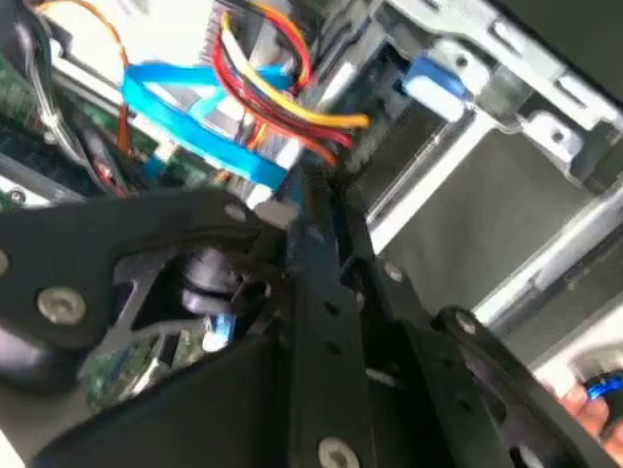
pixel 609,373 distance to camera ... 39 cm.
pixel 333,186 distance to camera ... 16 cm.
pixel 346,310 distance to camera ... 9 cm.
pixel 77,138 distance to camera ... 24 cm.
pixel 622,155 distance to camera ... 14 cm.
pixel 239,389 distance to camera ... 7 cm.
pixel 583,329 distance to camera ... 16 cm.
